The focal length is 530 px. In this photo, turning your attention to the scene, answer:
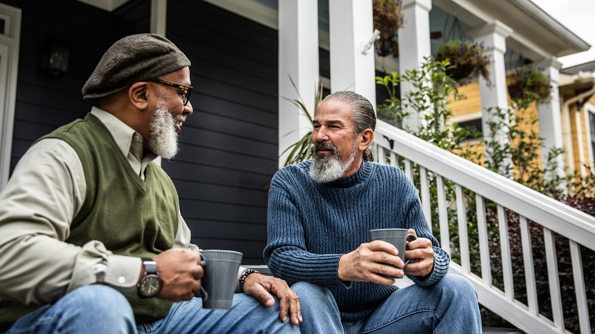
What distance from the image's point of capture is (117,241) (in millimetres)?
1230

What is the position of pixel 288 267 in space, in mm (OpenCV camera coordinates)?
(-27, 297, 1553)

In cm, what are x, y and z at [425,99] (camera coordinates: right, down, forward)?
(94, -50, 390)

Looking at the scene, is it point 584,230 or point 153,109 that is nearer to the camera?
point 153,109

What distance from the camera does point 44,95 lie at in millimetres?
4148

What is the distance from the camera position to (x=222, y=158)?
4945 millimetres

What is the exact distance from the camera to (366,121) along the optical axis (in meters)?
2.01

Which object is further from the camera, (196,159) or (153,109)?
(196,159)

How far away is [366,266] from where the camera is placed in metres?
1.38

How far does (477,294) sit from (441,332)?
3.79ft

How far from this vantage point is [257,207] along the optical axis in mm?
5203

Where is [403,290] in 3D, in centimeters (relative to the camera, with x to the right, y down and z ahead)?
(34, 40, 169)

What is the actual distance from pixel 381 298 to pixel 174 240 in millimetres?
710

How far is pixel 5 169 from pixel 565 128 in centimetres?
797

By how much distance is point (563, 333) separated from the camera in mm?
2334

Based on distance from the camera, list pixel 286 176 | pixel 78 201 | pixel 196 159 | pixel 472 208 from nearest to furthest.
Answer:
pixel 78 201 → pixel 286 176 → pixel 472 208 → pixel 196 159

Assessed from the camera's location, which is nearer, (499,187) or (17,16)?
(499,187)

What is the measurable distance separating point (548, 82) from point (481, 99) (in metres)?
1.34

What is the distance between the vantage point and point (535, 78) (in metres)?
6.02

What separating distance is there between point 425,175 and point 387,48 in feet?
8.29

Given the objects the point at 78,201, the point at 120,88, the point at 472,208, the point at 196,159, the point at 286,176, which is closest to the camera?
the point at 78,201

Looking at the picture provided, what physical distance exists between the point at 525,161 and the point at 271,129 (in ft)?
8.26

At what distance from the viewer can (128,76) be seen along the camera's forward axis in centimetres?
133
